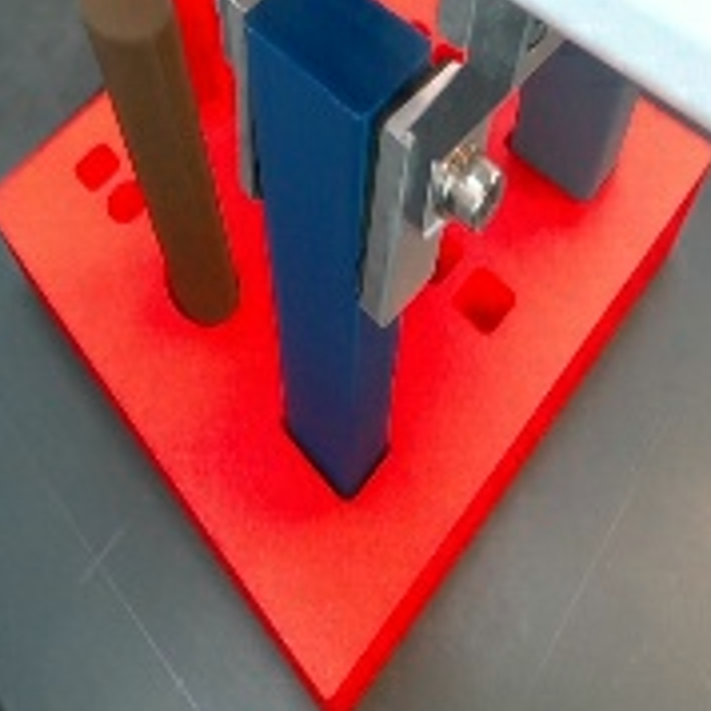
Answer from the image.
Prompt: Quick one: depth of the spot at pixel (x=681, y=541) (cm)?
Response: Somewhere near 25.8 centimeters.

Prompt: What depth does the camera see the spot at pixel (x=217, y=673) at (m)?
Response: Looks like 0.239 meters.

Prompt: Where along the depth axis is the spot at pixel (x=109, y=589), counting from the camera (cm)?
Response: It's about 25.2 centimeters away.

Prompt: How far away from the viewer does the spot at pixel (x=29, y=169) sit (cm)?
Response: Maybe 28.0 centimeters.

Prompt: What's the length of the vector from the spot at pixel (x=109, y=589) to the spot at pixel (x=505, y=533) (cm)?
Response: It's about 16.4 centimeters.

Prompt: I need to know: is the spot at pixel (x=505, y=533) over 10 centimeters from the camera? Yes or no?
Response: Yes

